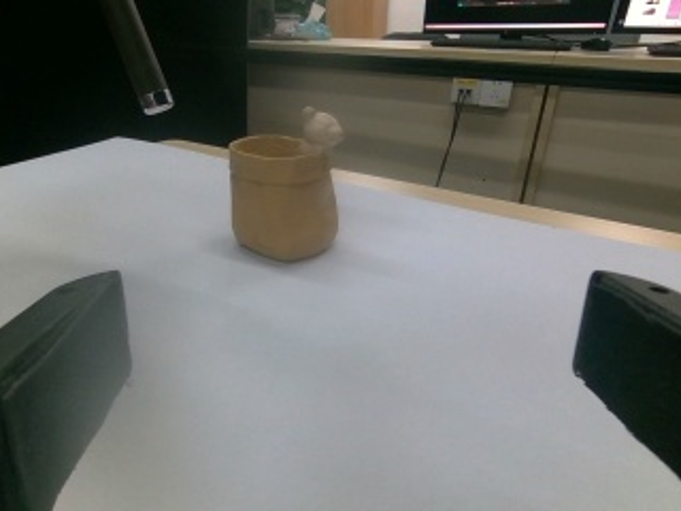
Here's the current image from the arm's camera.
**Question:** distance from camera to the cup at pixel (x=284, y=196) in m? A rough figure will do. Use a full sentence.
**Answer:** The picture puts the cup at pixel (x=284, y=196) at a depth of 0.3 m.

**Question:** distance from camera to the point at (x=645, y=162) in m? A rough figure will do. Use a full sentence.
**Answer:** The picture puts the point at (x=645, y=162) at a depth of 1.3 m.

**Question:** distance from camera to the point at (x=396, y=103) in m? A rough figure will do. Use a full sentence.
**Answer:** The picture puts the point at (x=396, y=103) at a depth of 1.5 m.

